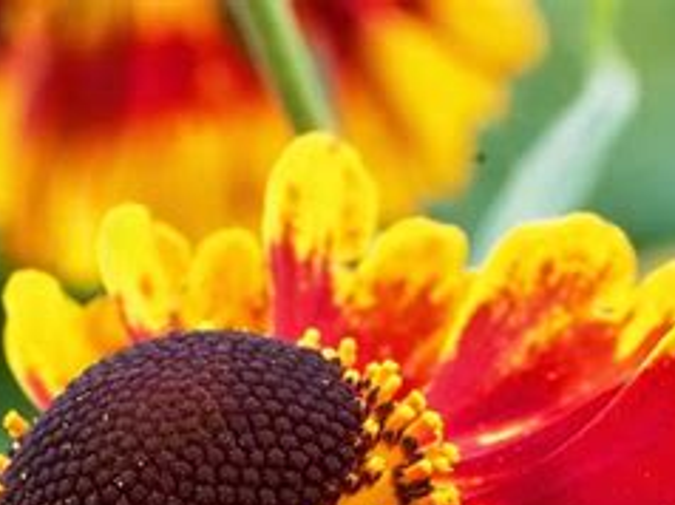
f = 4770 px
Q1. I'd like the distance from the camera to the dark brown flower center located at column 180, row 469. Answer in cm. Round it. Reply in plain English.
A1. About 20 cm from the camera.

